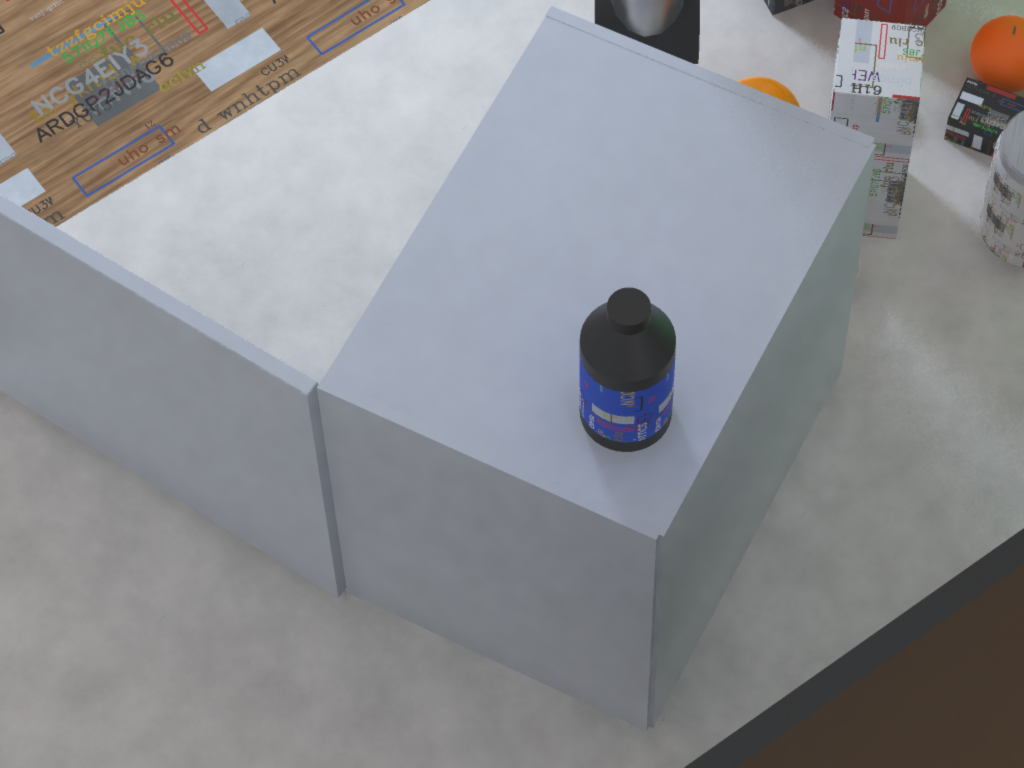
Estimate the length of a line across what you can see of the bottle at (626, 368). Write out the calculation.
Real size ≈ 6.5 cm
Edge pixels: (580, 368), (674, 370)
Apparent size = √((674 − 580)² + (370 − 368)²) = 94 px
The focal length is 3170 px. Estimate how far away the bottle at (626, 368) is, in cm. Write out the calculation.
Distance from the camera = focal length × real size / apparent size = 3170 × 6.5 / 94 = 219.2 cm
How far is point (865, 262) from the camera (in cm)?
274.1
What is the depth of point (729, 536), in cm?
249.9
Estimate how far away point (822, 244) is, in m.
2.35
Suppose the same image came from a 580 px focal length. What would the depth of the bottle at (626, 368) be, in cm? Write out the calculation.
Distance from the camera = focal length × real size / apparent size = 580 × 6.5 / 94 = 40.1 cm
